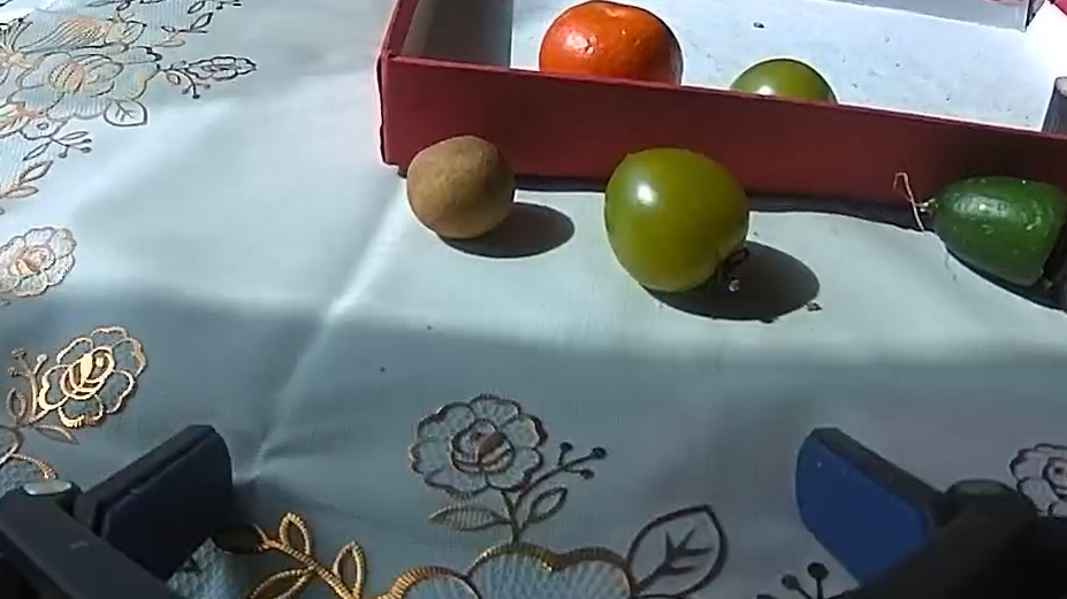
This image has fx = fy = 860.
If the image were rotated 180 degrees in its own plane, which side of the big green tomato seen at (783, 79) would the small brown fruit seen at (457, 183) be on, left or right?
right
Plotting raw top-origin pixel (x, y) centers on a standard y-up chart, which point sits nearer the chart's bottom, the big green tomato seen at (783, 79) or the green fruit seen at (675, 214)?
the big green tomato
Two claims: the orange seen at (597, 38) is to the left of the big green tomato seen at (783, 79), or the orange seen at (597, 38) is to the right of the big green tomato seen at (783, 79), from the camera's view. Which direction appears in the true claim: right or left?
left
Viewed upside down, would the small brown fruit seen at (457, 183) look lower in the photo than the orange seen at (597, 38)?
no
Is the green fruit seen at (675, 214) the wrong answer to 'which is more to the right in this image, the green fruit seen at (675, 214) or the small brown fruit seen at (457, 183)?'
no
